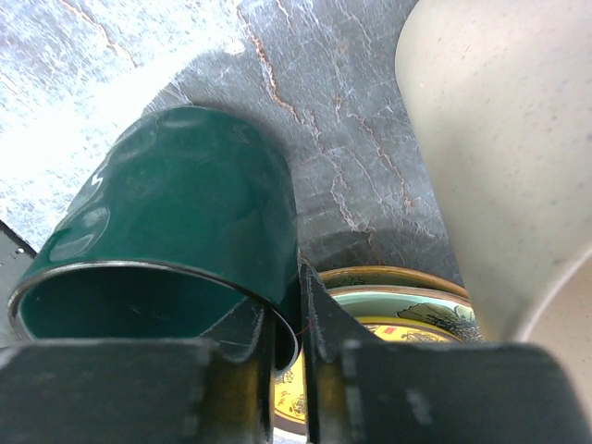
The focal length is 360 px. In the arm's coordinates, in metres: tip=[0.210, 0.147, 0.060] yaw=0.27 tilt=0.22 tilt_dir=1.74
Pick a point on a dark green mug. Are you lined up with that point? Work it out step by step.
Dark green mug: pixel (178, 231)
Going straight down, the gripper lands at: (289, 273)
Gap right in the picture ≈ -0.031 m
Gap up in the picture ≈ 0.045 m
Picture right, in the arm's axes = (cos(yaw), sin(yaw)) = (cos(0.27), sin(0.27)) = (0.964, 0.267)
Picture up, in the arm's axes = (-sin(yaw), cos(yaw)) = (-0.267, 0.964)
Move = gap right × picture right + gap up × picture up = -0.031 × (0.964, 0.267) + 0.045 × (-0.267, 0.964) = (-0.042, 0.035) m
Goal = tip + move = (0.210, 0.147) + (-0.042, 0.035) = (0.168, 0.182) m
Length of the move = √((-0.042)² + 0.035²) = 0.055 m
Lined up (within 0.02 m)? 0.055 ≥ 0.02, so no
